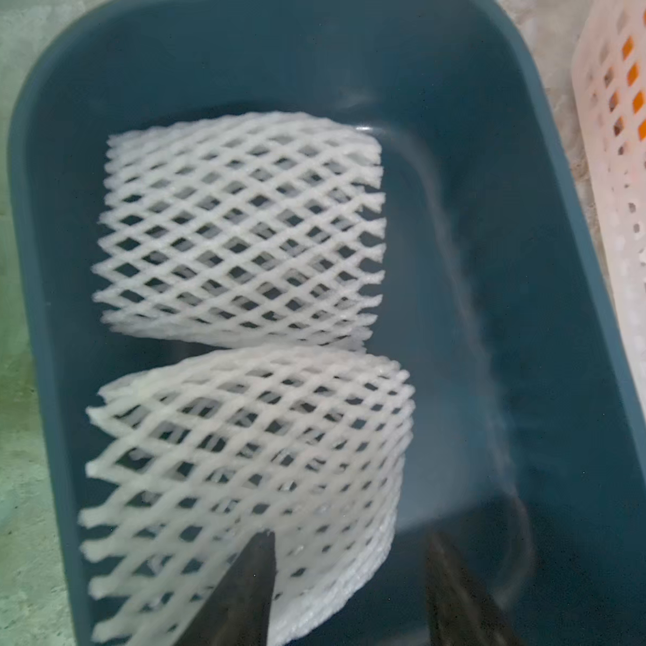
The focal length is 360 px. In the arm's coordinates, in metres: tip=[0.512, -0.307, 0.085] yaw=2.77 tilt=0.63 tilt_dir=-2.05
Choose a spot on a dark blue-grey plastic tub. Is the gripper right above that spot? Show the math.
Dark blue-grey plastic tub: at (547, 290)
Where the gripper would land: (348, 510)
Error right in the picture ≈ 0.066 m
Error up in the picture ≈ 0.068 m
Picture right, in the arm's axes = (cos(yaw), sin(yaw)) = (cos(2.77), sin(2.77)) = (-0.932, 0.363)
Picture up, in the arm's axes = (-sin(yaw), cos(yaw)) = (-0.363, -0.932)
Move = error right × picture right + error up × picture up = 0.066 × (-0.932, 0.363) + 0.068 × (-0.363, -0.932) = (-0.086, -0.039) m
Goal = tip + move = (0.512, -0.307) + (-0.086, -0.039) = (0.426, -0.346) m
Distance to move = √((-0.086)² + (-0.039)²) = 0.094 m
Lined up (within 0.02 m)? 0.094 ≥ 0.02, so no
